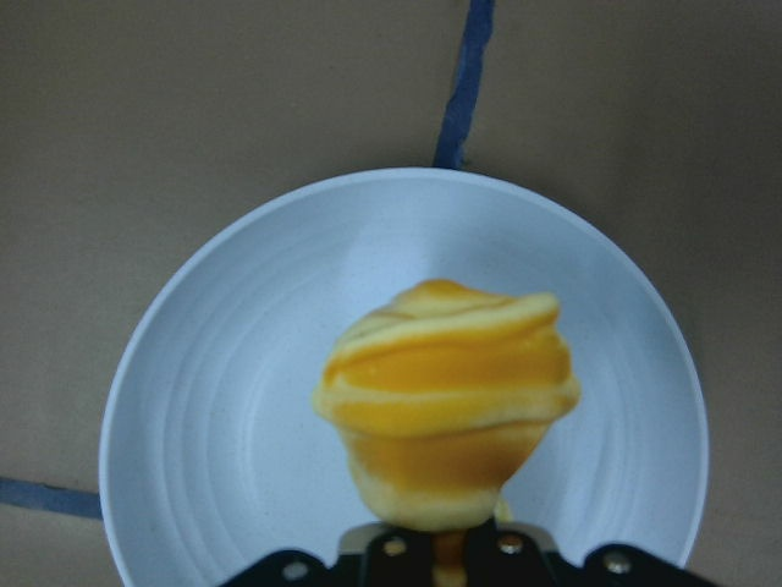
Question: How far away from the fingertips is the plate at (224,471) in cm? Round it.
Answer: 9 cm

